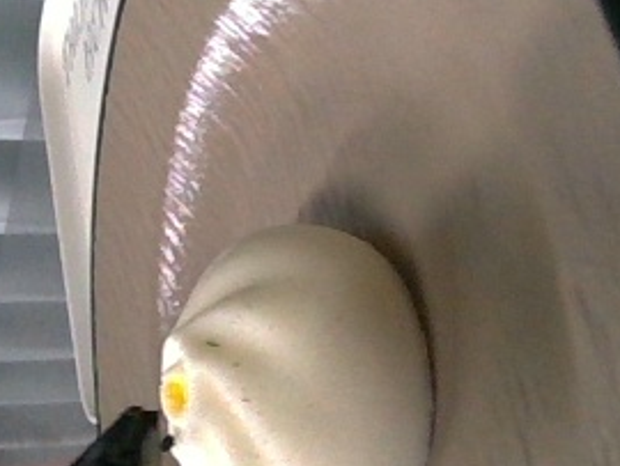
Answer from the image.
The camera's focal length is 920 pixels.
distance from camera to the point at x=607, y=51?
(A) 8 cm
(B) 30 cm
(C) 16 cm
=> A
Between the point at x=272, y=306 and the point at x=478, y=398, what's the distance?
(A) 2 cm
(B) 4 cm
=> B
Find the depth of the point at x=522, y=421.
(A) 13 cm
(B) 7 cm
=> A
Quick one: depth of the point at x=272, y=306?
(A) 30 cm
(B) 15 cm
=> B
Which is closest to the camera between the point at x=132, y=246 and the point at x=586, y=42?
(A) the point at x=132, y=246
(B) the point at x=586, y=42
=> B
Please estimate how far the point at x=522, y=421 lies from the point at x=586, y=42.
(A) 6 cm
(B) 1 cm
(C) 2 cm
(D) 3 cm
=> A
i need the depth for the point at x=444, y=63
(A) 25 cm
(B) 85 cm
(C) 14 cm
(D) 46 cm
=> C
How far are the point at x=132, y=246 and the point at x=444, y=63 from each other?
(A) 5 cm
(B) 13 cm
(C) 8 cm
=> B
